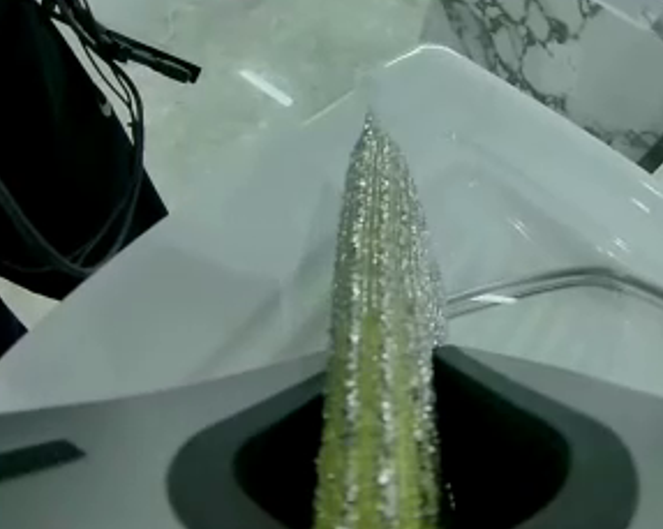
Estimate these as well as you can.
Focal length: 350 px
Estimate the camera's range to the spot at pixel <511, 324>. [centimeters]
15.4 cm or so.
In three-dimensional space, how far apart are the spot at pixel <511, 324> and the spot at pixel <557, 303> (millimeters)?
It comes to 29 mm.
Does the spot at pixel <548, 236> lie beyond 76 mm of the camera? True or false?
True
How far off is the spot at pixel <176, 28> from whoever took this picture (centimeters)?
163.0 cm, roughly.
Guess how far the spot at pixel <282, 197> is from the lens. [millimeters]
That's 178 mm.
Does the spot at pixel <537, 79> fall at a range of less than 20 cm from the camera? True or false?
False
